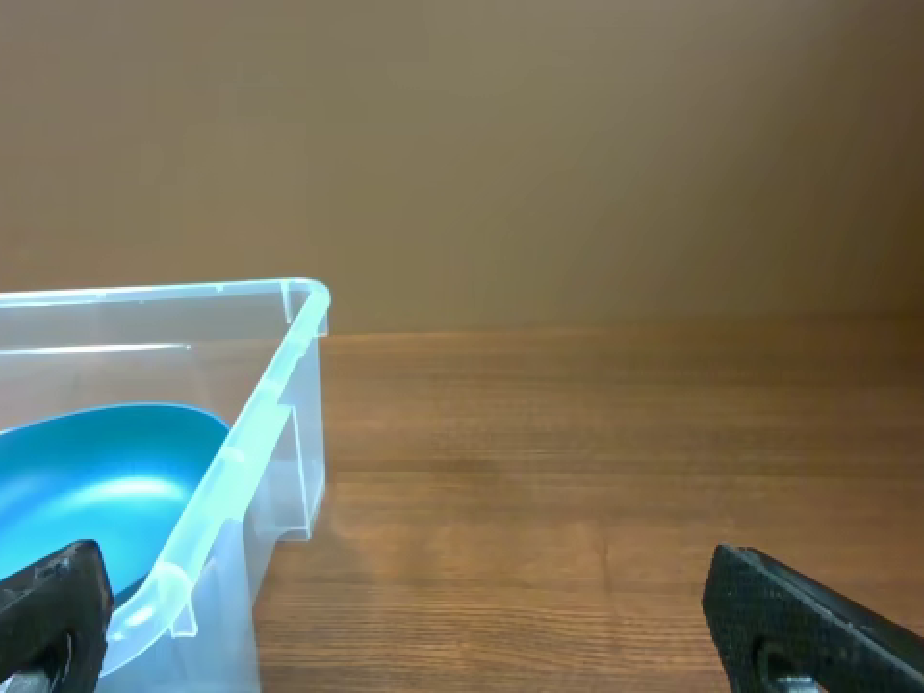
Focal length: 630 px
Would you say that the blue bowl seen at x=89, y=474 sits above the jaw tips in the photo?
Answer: yes
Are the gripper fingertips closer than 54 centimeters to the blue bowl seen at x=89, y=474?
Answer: yes
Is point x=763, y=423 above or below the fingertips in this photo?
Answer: above
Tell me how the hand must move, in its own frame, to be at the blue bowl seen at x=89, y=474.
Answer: 20.3 centimeters left, then 15.6 centimeters down, then 23.5 centimeters forward
